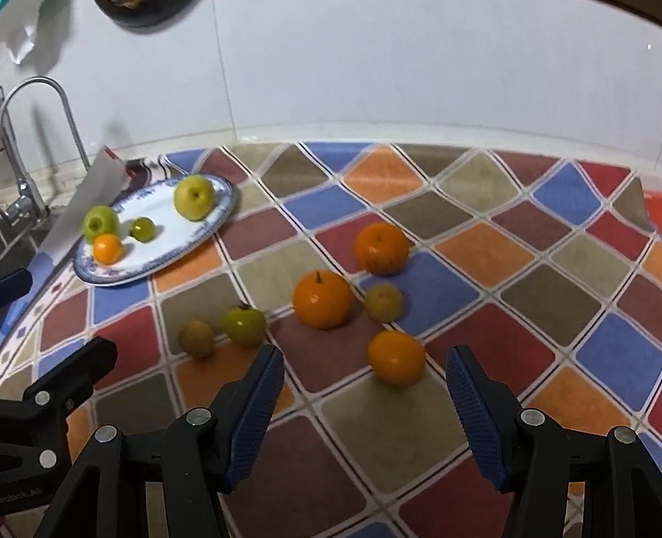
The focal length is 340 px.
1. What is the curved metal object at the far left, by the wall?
It is a sink faucet.
2. Between point (277,4) and point (171,419), which is further from where the shot was taken?
point (277,4)
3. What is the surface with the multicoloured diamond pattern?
It is a countertop with a tile-like pattern.
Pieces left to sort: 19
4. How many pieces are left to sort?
19 pieces
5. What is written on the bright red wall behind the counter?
The wall behind the counter is white, not bright red, and no writing can be seen on it.
